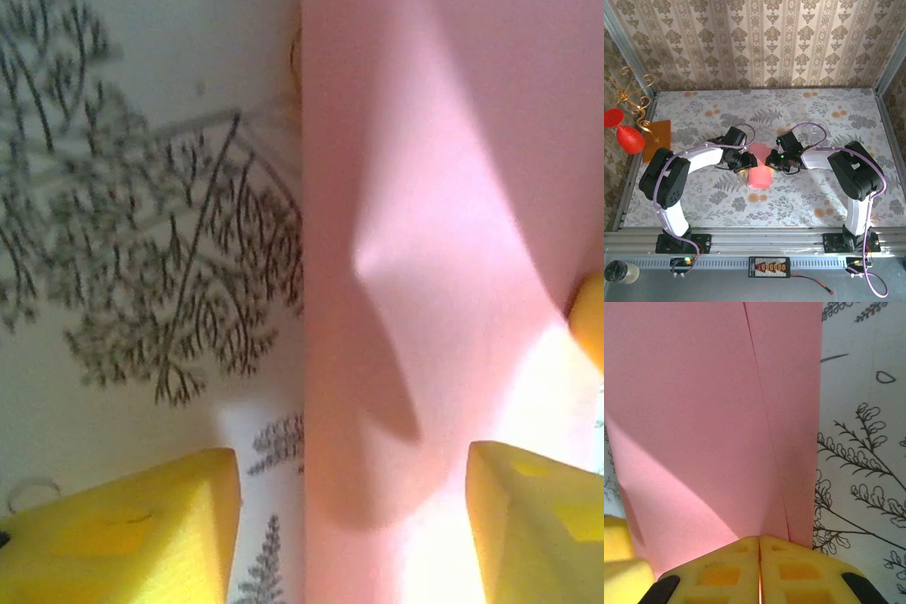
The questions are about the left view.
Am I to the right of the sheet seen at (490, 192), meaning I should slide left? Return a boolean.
False

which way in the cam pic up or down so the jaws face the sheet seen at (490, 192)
Up, in the image.

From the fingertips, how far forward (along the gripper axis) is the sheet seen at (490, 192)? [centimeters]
3.3 cm forward.

